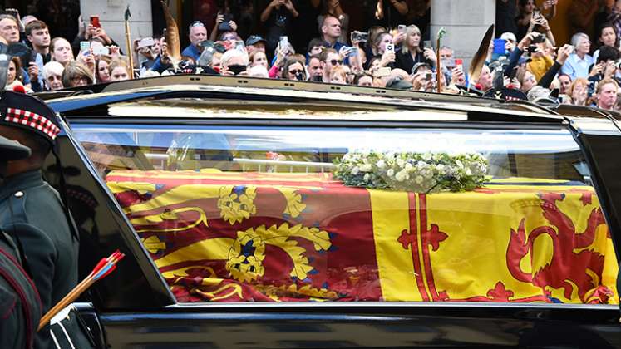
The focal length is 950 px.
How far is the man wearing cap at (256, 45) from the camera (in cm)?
1014.8
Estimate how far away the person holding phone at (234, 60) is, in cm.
840.6
